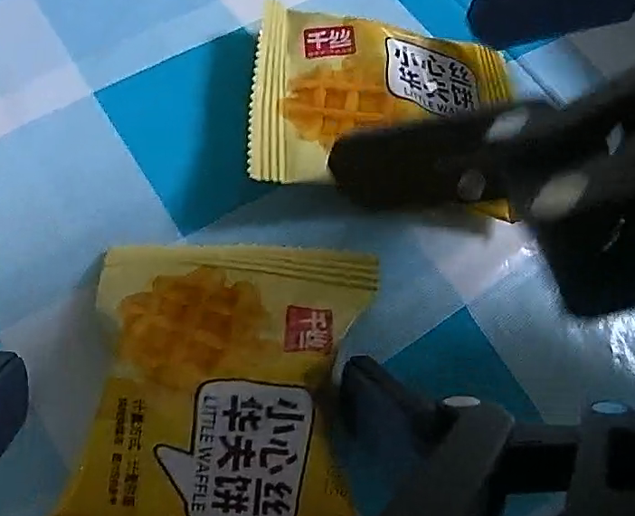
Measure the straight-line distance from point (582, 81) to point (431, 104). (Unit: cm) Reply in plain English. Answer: distance from point (582, 81) to point (431, 104) is roughly 7.7 centimetres
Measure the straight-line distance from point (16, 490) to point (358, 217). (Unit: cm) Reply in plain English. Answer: distance from point (16, 490) to point (358, 217) is roughly 11.3 centimetres
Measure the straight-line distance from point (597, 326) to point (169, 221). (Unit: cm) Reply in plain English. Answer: distance from point (597, 326) to point (169, 221) is roughly 12.6 centimetres
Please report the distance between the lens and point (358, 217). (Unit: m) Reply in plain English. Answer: Point (358, 217) appears at a camera distance of 0.185 metres.
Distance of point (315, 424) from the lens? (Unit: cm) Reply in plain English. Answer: The estimated depth of point (315, 424) from the camera is 13.9 centimetres.
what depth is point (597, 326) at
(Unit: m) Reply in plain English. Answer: Relative to the camera, point (597, 326) sits at a depth of 0.184 metres.
